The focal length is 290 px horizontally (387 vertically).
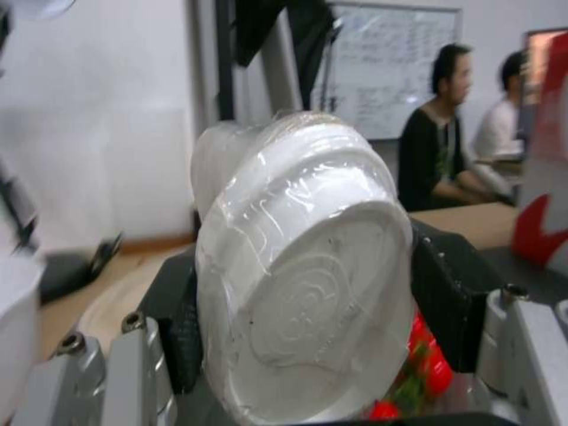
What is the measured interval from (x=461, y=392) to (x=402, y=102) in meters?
2.845

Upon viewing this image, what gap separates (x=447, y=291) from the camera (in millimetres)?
93

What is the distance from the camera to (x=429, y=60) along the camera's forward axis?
9.102ft

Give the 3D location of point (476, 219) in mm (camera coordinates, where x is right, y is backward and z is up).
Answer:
(513, -759, -6)

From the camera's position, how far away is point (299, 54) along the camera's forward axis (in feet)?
4.028

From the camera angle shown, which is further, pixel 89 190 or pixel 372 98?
pixel 372 98

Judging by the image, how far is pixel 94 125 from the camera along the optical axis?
1.961ft

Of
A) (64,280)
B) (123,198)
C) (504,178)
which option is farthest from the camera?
(504,178)

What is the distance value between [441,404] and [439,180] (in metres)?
1.879

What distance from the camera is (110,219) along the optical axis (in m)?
0.627

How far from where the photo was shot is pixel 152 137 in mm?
597

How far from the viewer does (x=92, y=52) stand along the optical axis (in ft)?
1.880

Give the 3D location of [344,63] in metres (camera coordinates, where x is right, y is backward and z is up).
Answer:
(0.545, -2.584, 1.035)

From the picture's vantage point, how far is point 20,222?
48.4 cm

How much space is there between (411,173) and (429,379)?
70.92 inches

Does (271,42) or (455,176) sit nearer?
(271,42)

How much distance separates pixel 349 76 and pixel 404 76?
576mm
